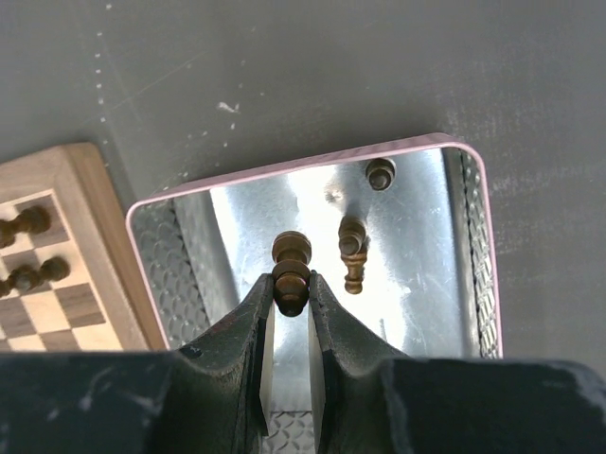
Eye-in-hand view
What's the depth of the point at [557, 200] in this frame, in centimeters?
Approximately 19cm.
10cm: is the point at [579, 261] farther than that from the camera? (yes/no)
Yes.
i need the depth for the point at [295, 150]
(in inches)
Approximately 8in.
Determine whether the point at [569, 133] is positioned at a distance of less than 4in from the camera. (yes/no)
No.
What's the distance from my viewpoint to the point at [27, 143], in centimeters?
Approximately 25cm.
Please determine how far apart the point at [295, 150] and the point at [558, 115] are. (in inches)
Approximately 5in.
